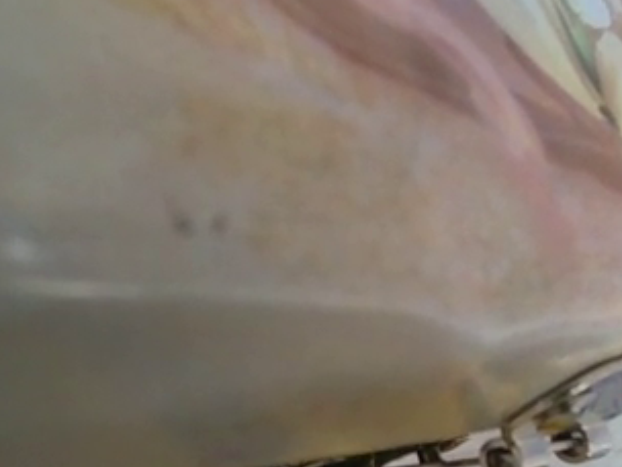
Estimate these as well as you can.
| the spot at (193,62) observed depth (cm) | 5.1 |
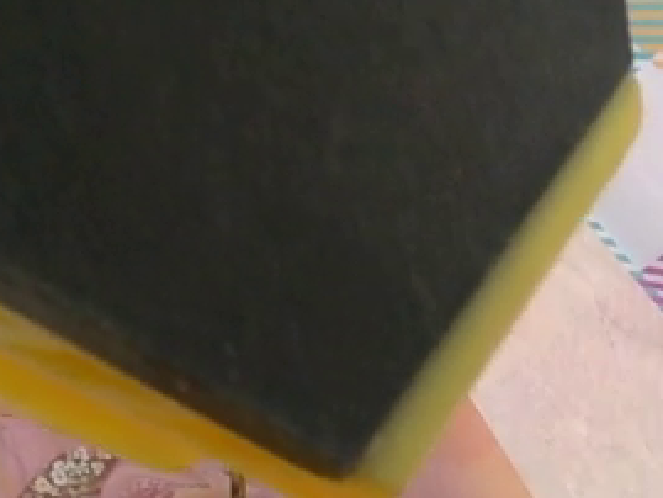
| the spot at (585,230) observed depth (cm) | 57.1 |
